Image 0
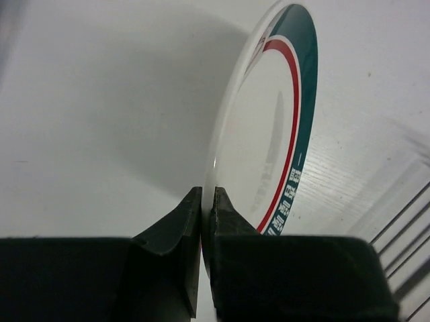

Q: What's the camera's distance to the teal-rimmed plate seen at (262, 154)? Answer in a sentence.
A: The teal-rimmed plate seen at (262, 154) is at a depth of 196 millimeters.
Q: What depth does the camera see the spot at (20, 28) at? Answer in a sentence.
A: The range from the camera to the spot at (20, 28) is 284 millimeters.
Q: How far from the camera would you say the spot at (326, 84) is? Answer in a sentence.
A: From the look of it, the spot at (326, 84) is 289 millimeters from the camera.
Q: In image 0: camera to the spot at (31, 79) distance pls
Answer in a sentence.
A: The spot at (31, 79) lies at roughly 290 millimeters from the camera.
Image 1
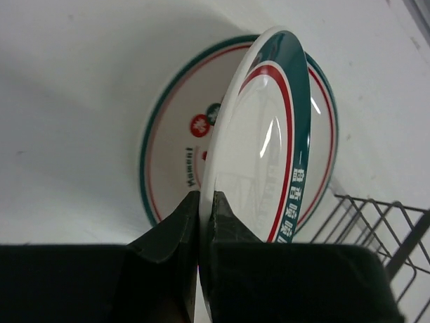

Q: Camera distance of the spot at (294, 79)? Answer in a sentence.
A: The distance from the camera to the spot at (294, 79) is 201 millimeters.
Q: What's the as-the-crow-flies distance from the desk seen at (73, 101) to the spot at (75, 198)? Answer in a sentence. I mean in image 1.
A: The desk seen at (73, 101) and the spot at (75, 198) are 69 millimeters apart.
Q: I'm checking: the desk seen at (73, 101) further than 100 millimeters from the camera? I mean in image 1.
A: Yes
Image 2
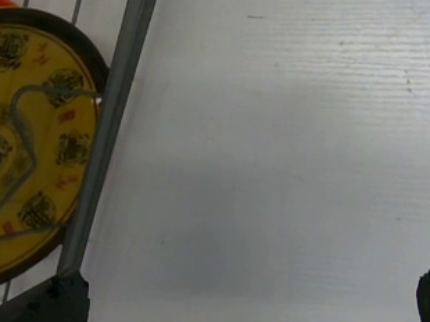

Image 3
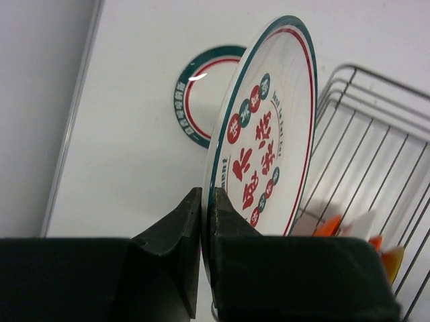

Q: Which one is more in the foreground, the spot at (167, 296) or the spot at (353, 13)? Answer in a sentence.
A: Comparing the spot at (167, 296) with the spot at (353, 13), the nearer to the camera is the spot at (167, 296).
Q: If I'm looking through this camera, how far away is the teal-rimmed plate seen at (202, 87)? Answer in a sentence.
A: The camera depth at the teal-rimmed plate seen at (202, 87) is 498 millimeters.
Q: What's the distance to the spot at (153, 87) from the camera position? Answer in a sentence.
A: The distance from the camera to the spot at (153, 87) is 518 millimeters.
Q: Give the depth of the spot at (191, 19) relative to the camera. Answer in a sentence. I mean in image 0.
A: Along the camera's viewing axis, the spot at (191, 19) is 283 millimeters out.
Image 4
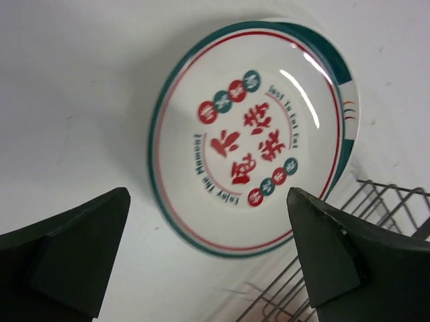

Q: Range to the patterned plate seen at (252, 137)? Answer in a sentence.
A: The patterned plate seen at (252, 137) sits 242 millimeters from the camera.
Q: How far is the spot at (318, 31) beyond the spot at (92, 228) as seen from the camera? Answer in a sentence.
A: How much farther the spot at (318, 31) is than the spot at (92, 228) from the camera: 106 millimeters.
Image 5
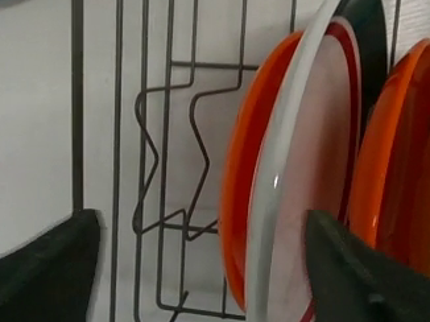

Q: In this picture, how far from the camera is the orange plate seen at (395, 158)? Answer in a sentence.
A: In this image, the depth of the orange plate seen at (395, 158) is roughly 201 millimeters.
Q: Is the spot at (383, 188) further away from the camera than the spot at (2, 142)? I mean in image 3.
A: No
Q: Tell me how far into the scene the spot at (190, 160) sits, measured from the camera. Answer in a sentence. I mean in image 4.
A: Seen from the camera, the spot at (190, 160) lies at a depth of 229 millimeters.
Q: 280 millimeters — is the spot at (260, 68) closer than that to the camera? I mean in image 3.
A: Yes
